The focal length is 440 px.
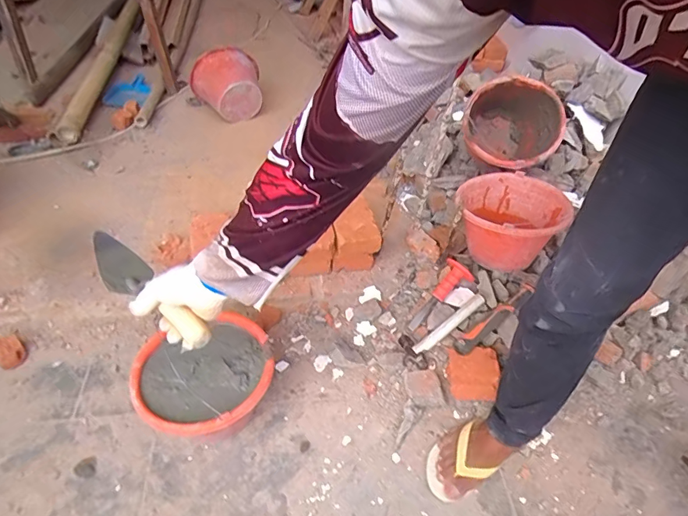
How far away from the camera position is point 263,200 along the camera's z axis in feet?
1.470

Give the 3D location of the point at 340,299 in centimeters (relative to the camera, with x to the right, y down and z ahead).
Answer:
(-0.9, 10.2, 107.7)

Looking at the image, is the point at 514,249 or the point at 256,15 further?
the point at 256,15

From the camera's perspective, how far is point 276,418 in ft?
2.919

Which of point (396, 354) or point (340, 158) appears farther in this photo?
point (396, 354)

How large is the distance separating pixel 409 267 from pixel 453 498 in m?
0.520

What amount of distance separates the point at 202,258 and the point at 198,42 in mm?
1807

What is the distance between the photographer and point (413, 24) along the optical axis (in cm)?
26.5

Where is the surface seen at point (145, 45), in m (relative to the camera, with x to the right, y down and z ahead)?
(-0.817, -0.872, 1.804)

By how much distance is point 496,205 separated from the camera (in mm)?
1130

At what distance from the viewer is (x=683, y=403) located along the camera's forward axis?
0.941m

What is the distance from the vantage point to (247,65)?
1.583 m

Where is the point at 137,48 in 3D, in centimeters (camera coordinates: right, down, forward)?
(-84.4, -85.6, 179.4)

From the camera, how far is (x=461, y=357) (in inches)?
36.70

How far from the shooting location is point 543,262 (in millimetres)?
1107

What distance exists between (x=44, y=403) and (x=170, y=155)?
2.632 ft

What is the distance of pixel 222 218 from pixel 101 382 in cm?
46.0

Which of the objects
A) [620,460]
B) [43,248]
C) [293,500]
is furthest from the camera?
[43,248]

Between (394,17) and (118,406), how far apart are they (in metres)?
0.903

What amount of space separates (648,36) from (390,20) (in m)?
0.165

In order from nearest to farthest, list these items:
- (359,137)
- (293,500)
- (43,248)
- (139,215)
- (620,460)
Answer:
(359,137) < (293,500) < (620,460) < (43,248) < (139,215)

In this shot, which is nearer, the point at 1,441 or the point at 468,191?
the point at 1,441

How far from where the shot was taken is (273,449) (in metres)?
0.845
